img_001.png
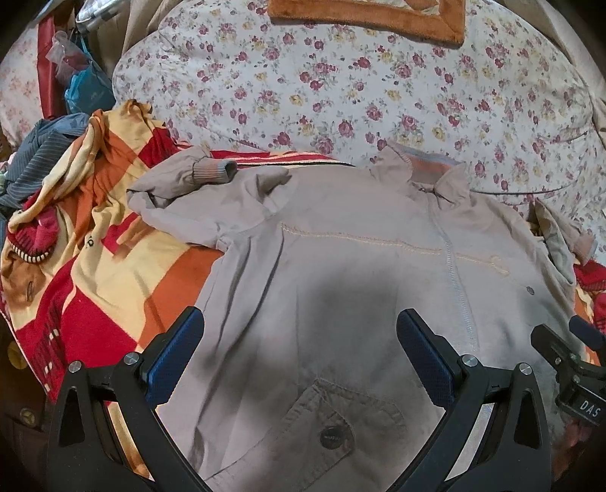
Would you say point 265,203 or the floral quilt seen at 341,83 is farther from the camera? The floral quilt seen at 341,83
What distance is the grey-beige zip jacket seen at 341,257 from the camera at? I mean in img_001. 21.5 centimeters
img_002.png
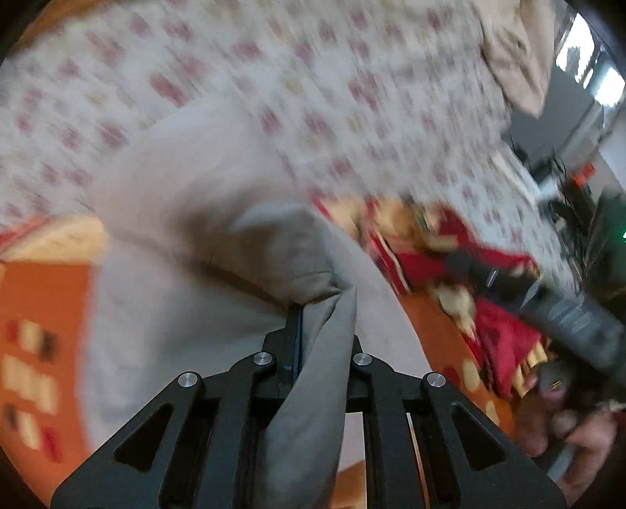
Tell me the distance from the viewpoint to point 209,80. 21.3 centimeters
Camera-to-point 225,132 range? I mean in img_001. 40.2 centimeters
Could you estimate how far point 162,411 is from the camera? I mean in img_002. 4.8 centimeters
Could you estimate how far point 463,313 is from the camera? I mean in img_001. 17.1 centimeters
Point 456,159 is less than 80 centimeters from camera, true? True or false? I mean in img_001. True
